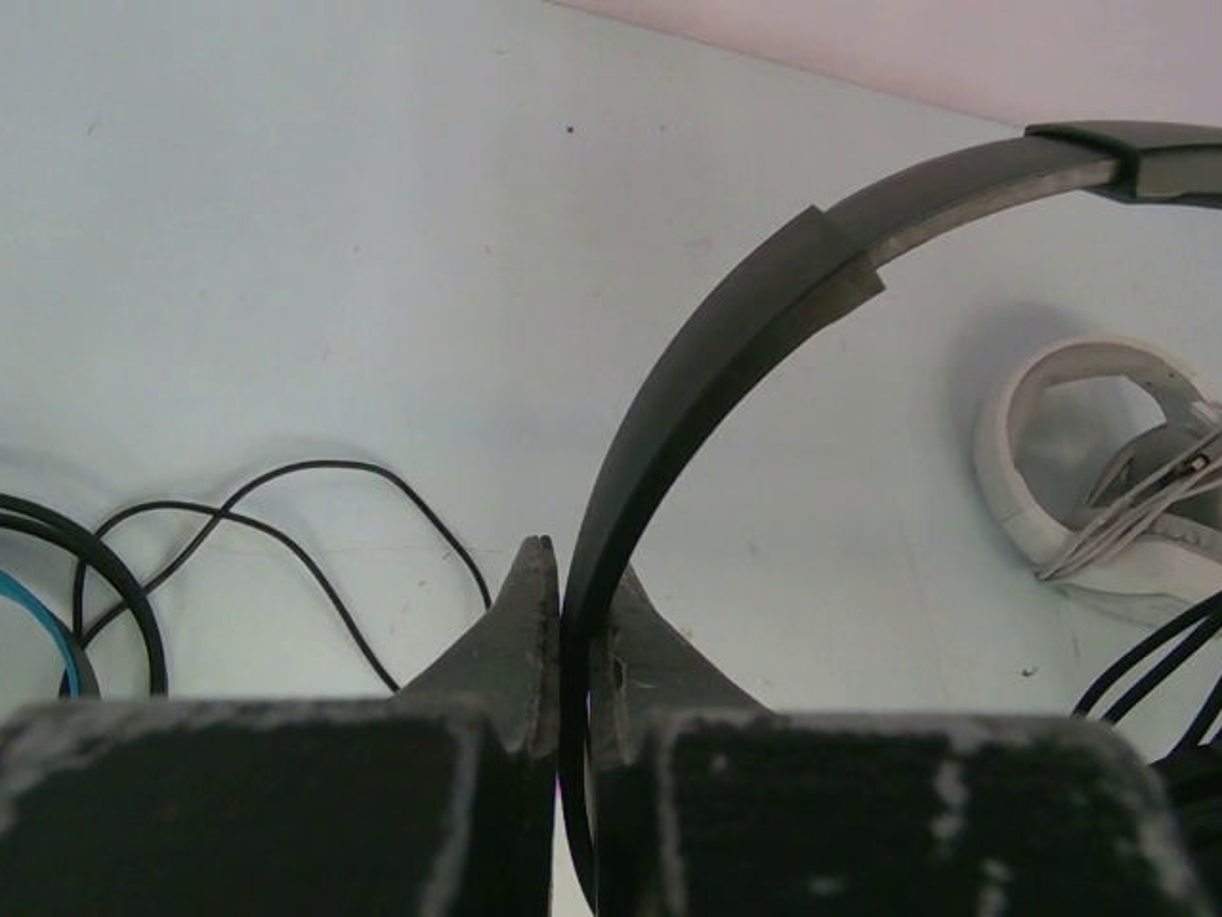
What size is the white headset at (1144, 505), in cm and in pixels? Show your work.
Real size ≈ 17.5 cm
Opposite edges: (1036, 356), (1209, 595)
Size in the image = √((1209 − 1036)² + (595 − 356)²) = 295 px
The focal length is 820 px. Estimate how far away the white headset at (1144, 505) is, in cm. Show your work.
Depth = focal length × real size ÷ size in the image = 820 × 17.5 ÷ 295 = 48.6 cm
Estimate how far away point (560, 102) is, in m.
0.54
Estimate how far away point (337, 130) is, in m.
0.48
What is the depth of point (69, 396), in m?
0.39
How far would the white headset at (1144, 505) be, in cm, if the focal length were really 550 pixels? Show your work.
Depth = focal length × real size ÷ size in the image = 550 × 17.5 ÷ 295 = 32.6 cm
